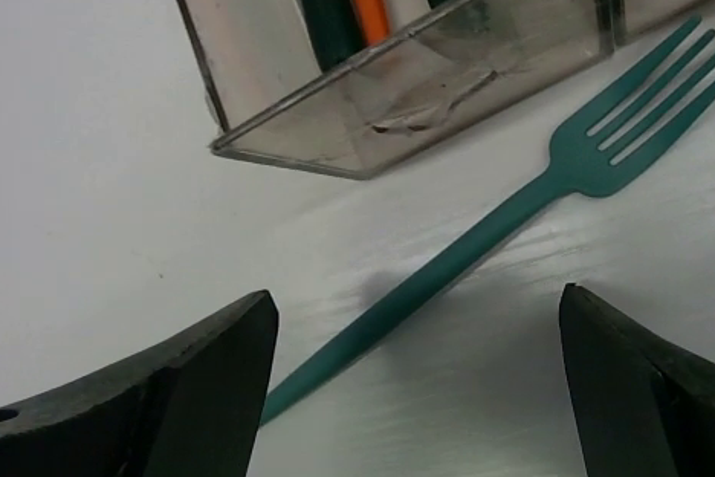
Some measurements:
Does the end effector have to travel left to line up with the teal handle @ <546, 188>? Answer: No
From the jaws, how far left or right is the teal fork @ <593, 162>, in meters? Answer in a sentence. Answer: The lateral shift required before the jaws line up with the teal fork @ <593, 162> is 0.045 m right.
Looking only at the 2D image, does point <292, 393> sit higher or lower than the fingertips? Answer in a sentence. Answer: In the 2D image, point <292, 393> appears lower than the fingertips.
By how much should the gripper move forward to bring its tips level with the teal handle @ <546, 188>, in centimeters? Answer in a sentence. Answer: Counting only the direction the gripper points, the teal handle @ <546, 188> is ahead of the jaw tips by 2.8 cm.
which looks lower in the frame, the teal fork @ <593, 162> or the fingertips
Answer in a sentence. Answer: In the frame, the fingertips appear lower than the teal fork @ <593, 162>.
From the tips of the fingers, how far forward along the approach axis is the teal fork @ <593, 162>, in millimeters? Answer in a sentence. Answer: The approach-axis offset between the TCP and the teal fork @ <593, 162> is 30 mm.
